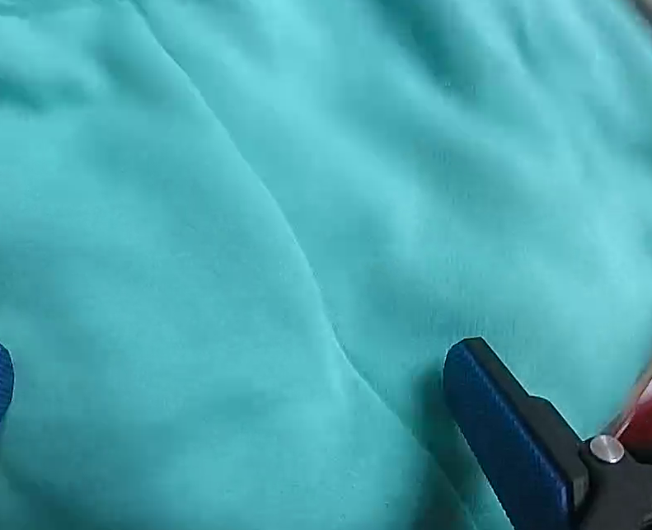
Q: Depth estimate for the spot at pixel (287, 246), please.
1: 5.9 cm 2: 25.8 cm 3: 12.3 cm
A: 3
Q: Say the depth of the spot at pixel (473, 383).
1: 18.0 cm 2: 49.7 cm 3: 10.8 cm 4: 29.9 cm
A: 3
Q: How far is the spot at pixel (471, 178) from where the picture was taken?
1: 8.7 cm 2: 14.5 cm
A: 2
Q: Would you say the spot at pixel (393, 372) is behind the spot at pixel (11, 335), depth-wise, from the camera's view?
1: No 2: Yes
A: 2
